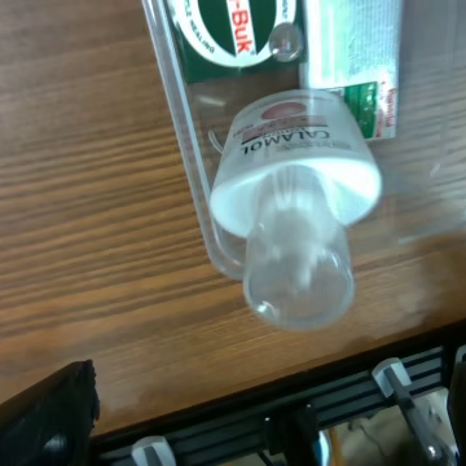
### how far to strafe and how far to raise or lower to aim at the container @ x=460, y=33
Right 113 mm, up 70 mm

### how far to strafe and how far to raise or lower to aim at the white bottle @ x=295, y=189
Right 7 mm, up 26 mm

### if the hand moves 95 mm straight ahead, does it still fall short of the container @ x=460, y=33
Write 1 for yes and 0 for no.
1

### how far till the fingertips are even with the white bottle @ x=295, y=189
55 mm

